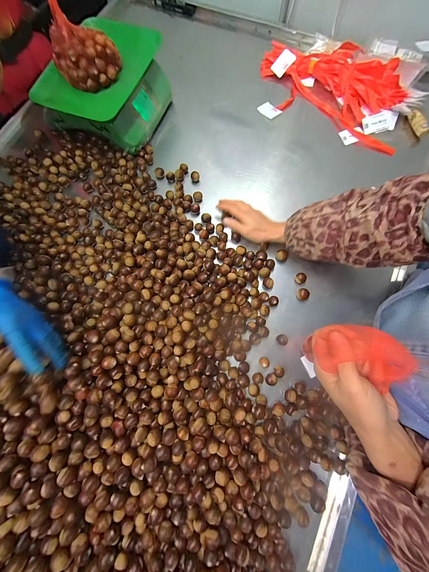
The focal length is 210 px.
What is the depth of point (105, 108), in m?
0.477
